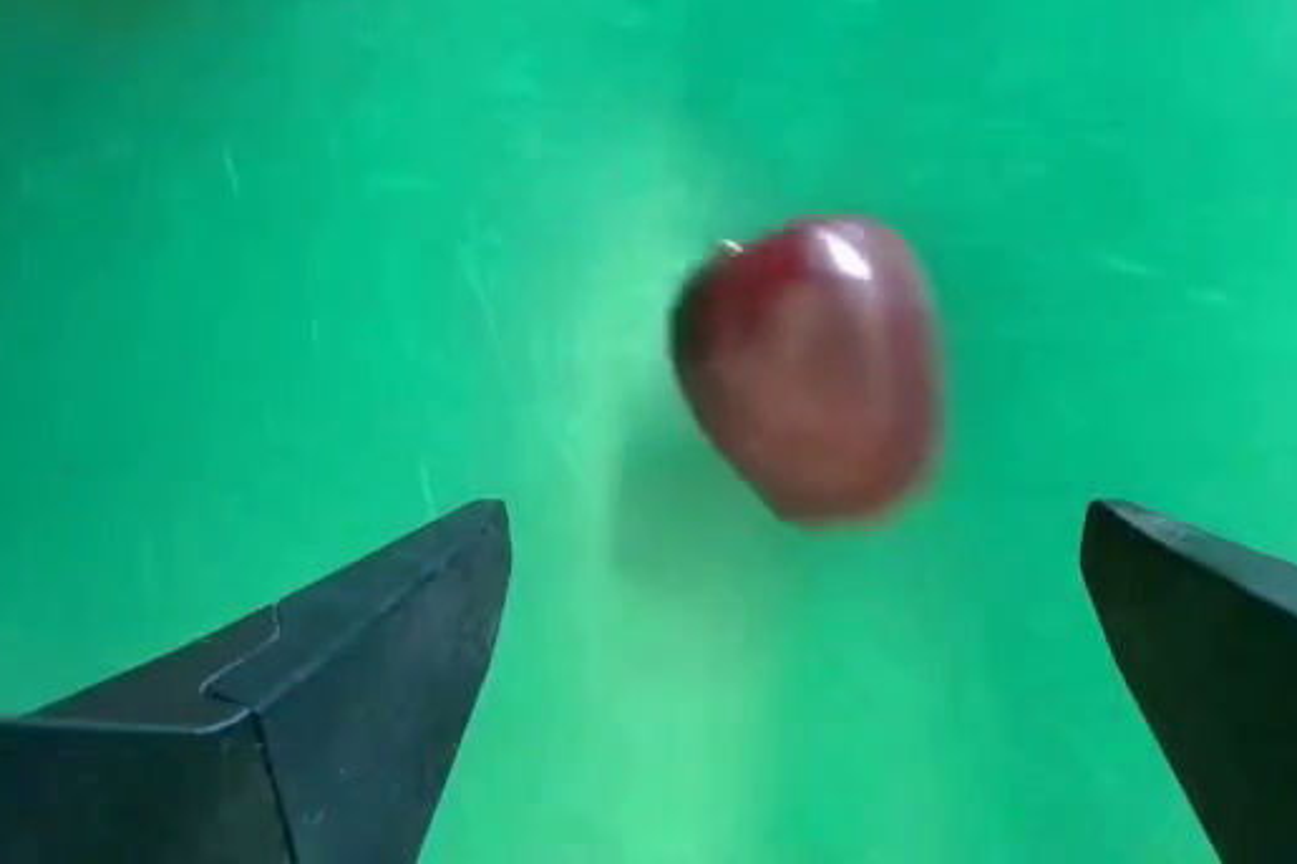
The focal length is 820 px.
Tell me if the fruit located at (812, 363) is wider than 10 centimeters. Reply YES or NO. NO
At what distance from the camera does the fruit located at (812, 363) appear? It's about 17.9 centimeters away.
